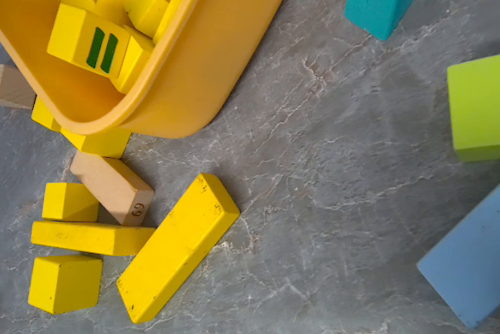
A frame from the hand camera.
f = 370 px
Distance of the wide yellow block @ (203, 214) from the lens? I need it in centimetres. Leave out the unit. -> 20.3
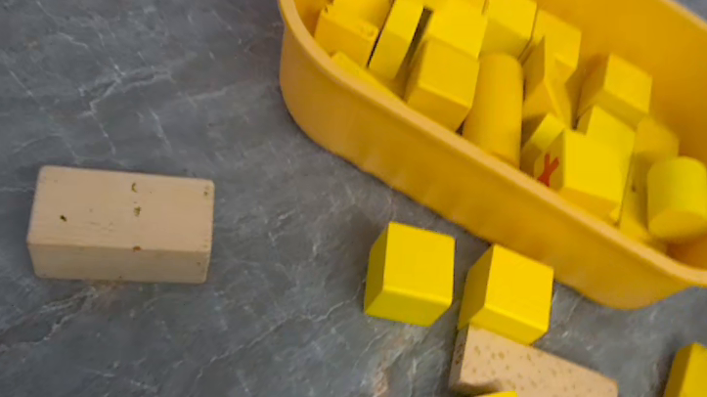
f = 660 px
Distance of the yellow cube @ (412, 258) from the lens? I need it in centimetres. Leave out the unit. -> 27.3
